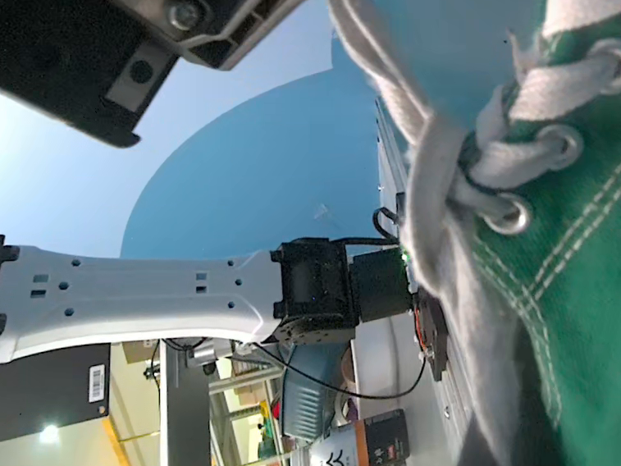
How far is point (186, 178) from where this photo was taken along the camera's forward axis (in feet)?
2.951

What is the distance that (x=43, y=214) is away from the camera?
945 millimetres

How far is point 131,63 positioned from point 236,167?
727 mm

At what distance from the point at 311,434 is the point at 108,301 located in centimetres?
56.7

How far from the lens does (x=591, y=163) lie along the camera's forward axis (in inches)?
3.60

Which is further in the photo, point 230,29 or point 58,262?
point 58,262

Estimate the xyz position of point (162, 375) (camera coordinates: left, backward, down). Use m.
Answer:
(0.231, -1.188, 0.216)

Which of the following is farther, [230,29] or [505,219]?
[230,29]

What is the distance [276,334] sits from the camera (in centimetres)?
57.0

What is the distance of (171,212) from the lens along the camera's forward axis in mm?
940

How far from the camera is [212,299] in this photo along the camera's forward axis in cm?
53.6

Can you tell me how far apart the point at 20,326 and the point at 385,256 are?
28.3cm

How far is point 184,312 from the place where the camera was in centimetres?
53.0

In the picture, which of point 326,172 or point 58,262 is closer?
point 58,262

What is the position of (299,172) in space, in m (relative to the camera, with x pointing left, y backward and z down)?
(0.013, -0.892, -0.088)

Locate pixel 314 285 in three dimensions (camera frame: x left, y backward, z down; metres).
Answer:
(-0.009, -0.563, 0.042)

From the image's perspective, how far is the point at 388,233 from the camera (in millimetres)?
664

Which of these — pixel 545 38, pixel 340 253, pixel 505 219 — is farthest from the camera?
pixel 340 253

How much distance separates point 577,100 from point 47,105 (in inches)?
4.96

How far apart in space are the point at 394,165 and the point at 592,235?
639mm

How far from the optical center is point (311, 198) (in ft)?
3.022

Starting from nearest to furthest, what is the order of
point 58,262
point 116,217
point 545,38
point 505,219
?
1. point 545,38
2. point 505,219
3. point 58,262
4. point 116,217

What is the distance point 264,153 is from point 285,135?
0.040 metres
